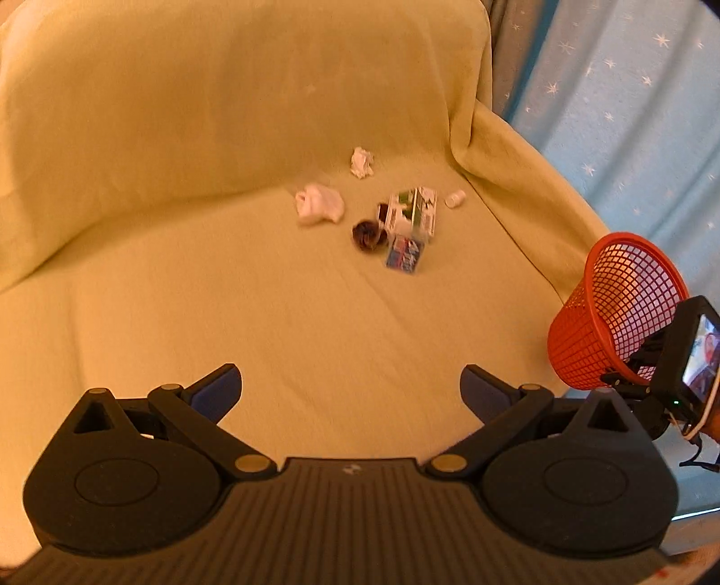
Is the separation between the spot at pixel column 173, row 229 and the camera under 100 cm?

Yes.

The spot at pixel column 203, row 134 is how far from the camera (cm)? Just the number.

44

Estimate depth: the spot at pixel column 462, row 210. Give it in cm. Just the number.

64

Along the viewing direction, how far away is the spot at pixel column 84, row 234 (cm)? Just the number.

46

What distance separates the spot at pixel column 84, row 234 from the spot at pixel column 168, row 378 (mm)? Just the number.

340

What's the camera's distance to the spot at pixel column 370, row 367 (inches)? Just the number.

18

